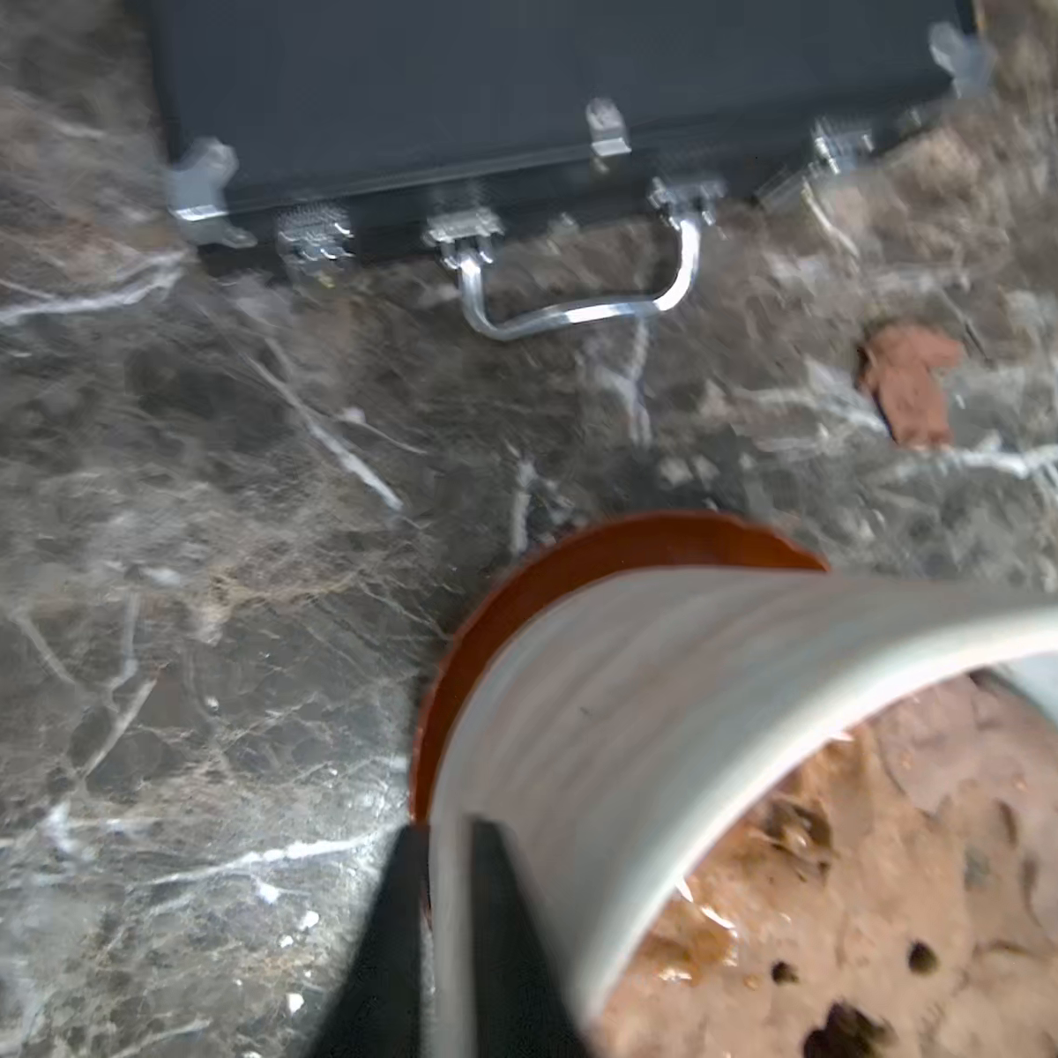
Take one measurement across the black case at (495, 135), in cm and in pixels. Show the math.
Real size ≈ 27.5 cm
Edge pixels: (166, 135), (905, 135)
Apparent size = 905 - 166 = 739 px
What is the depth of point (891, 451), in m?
0.276
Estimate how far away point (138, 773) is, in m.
0.241
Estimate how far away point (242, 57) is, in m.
0.194
